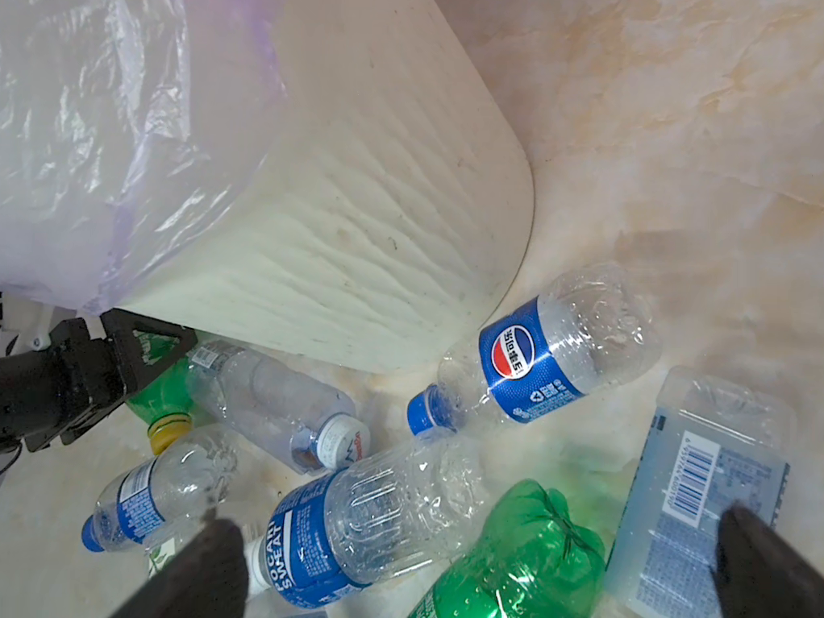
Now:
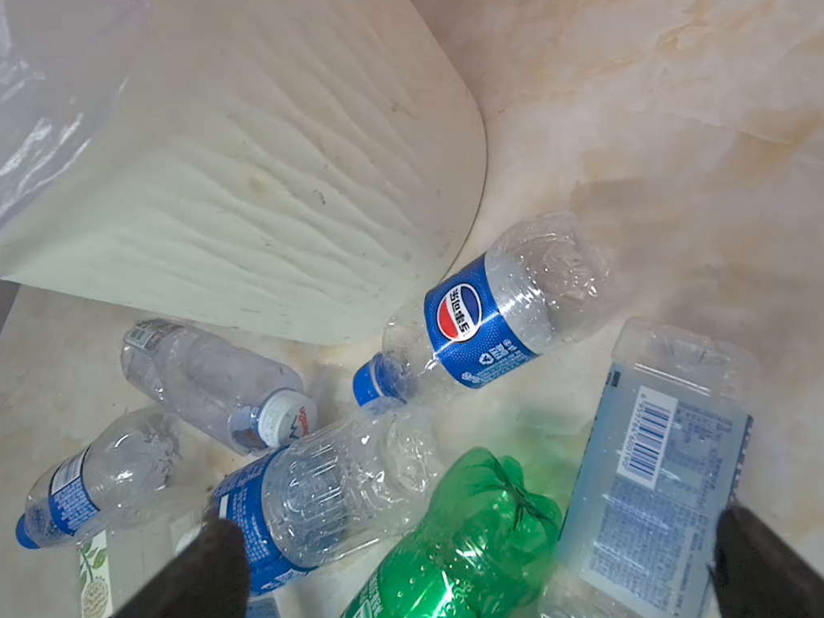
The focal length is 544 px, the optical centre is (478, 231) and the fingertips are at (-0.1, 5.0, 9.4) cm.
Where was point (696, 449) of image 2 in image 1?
[737, 492]
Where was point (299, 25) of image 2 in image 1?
[388, 97]
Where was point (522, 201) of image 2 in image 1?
[568, 247]
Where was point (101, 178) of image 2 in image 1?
[223, 229]
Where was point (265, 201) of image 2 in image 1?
[348, 247]
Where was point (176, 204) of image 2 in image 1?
[276, 250]
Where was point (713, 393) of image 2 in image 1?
[753, 441]
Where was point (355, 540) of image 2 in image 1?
[408, 560]
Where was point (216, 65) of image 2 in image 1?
[322, 134]
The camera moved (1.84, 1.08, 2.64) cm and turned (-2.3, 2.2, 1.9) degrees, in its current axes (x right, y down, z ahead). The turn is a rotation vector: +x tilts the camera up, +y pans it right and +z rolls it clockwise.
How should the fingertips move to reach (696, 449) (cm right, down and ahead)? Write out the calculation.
Same point in image 1: (737, 492)
Lens distortion: small
With the camera's turn undone = (737, 492) rotated by (2.3, -2.2, -1.9) degrees = (715, 453)
Shift in x = 715 - 696 = 19 px
Pixels from centre = 715 - 478 = 237 px
Depth = (focal length · move right - pixels from centre · move ahead) / shift = (544 · 1.84 - 237 · 2.64) / 19 = (1000.96 - 625.68) / 19 = 375.28 / 19 = 19.8 cm
Right of the camera ≈ 7.9 cm
Down from the camera ≈ 7.4 cm
From the fingertips = (right, down, depth) - fingertips = (7.9, 7.4, 19.8) - (-0.1, 5.0, 9.4) = (8.0, 2.4, 10.4) cm
Would the fingertips close on that exact spot? no
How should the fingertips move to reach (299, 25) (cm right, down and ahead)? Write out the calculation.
Same point in image 1: (388, 97)
Lens distortion: small
With the camera's turn undone = (388, 97) rotated by (2.3, -2.2, -1.9) degrees = (360, 76)
Shift in x = 360 - 299 = 61 px
Pixels from centre = 360 - 478 = -118 px
Depth = (focal length · move right - pixels from centre · move ahead) / shift = (544 · 1.84 - (-118) · 2.64) / 61 = (1000.96 - (-311.52)) / 61 = 1312.48 / 61 = 21.5 cm
Right of the camera ≈ -7.0 cm
Down from the camera ≈ -7.6 cm
From the fingertips = (right, down, depth) - fingertips = (-7.0, -7.6, 21.5) - (-0.1, 5.0, 9.4) = (-6.9, -12.6, 12.1) cm
Would the fingertips close on that exact spot? no
